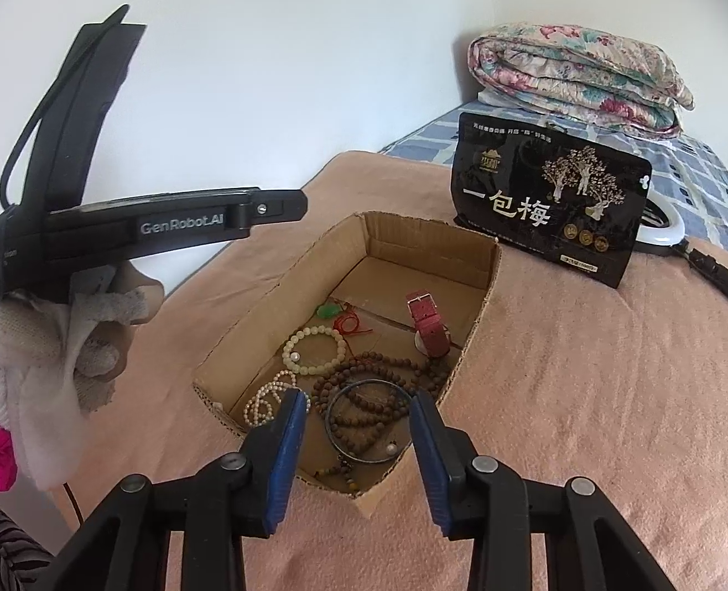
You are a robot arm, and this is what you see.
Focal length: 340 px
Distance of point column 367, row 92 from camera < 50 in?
Yes.
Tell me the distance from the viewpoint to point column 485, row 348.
293 mm, roughly.
